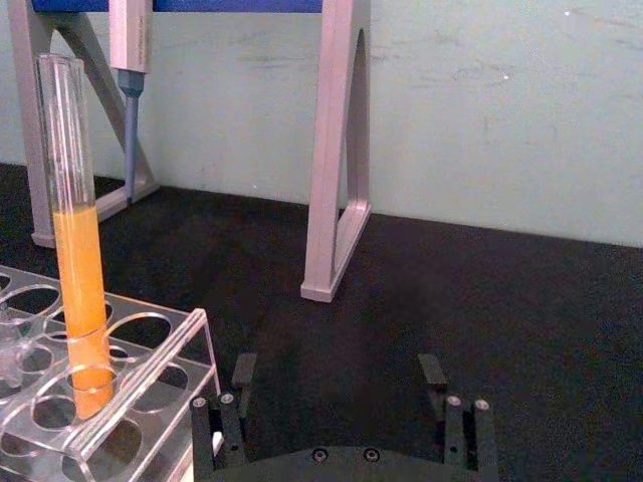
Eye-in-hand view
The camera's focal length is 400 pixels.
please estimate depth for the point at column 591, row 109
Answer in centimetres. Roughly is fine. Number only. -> 35
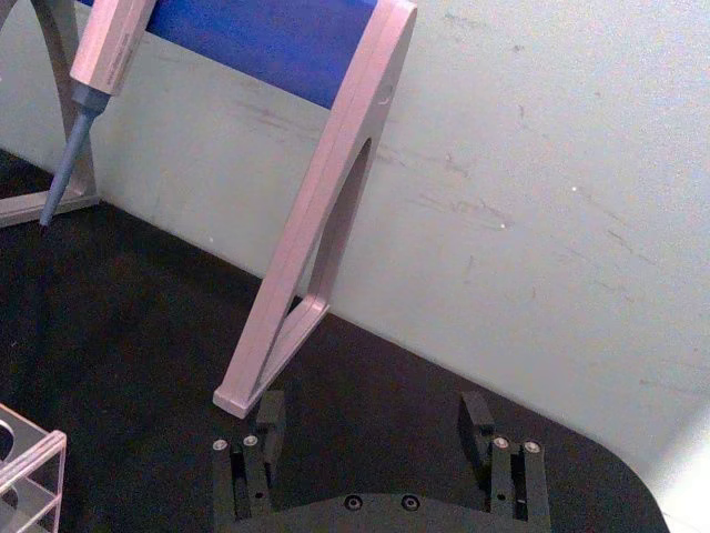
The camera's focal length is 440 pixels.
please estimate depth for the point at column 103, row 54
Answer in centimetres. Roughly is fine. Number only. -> 26
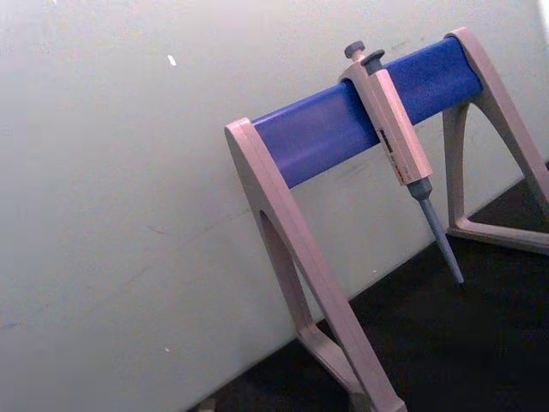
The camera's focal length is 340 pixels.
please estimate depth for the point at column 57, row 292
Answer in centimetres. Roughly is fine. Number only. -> 35
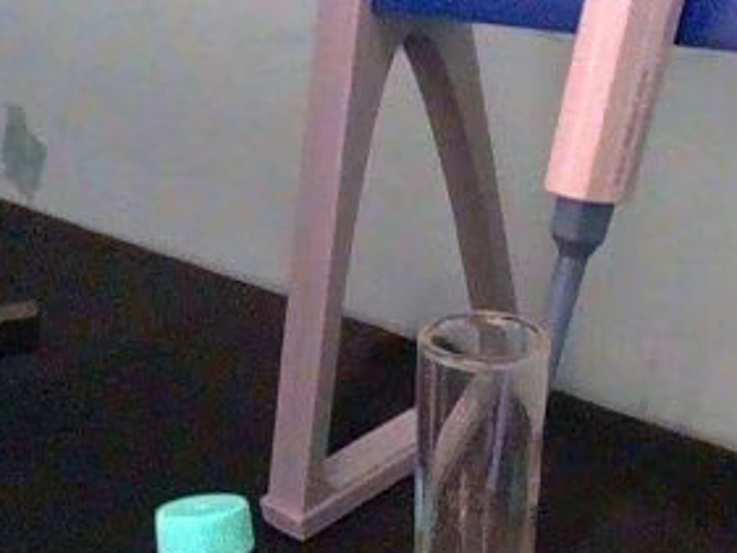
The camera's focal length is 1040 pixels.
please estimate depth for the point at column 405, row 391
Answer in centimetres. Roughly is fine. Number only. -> 54
